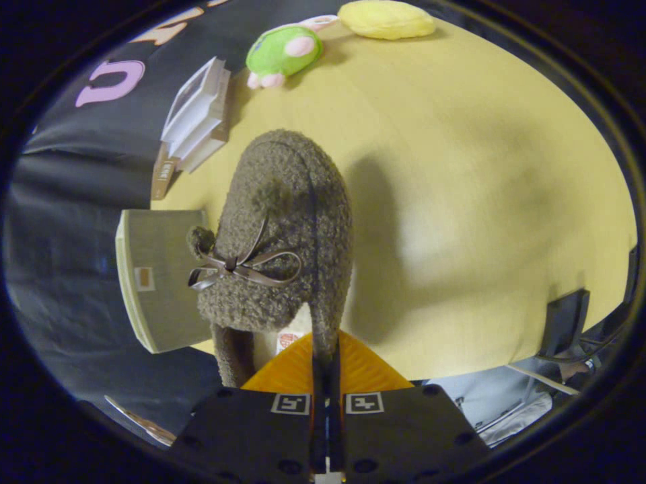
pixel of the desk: (465,168)
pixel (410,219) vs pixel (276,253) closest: Pixel (276,253).
